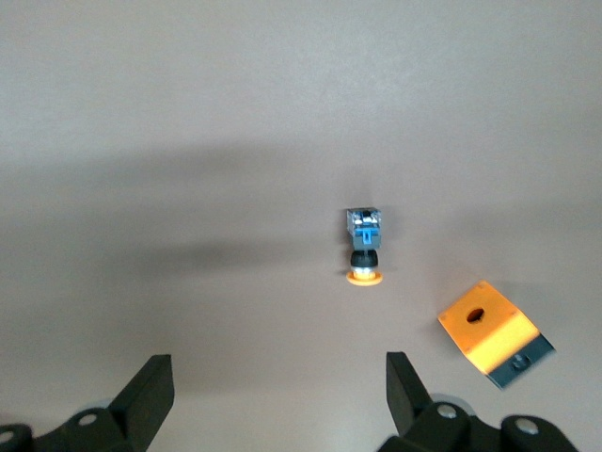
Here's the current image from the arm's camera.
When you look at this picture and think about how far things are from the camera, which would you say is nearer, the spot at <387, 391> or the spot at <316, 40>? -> The spot at <387, 391> is nearer.
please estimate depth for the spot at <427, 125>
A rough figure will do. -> Looks like 36 cm.
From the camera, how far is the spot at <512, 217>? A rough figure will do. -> Somewhere near 40 cm.
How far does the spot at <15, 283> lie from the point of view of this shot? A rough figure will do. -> 40 cm or so.
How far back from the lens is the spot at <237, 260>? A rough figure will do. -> Looks like 40 cm.
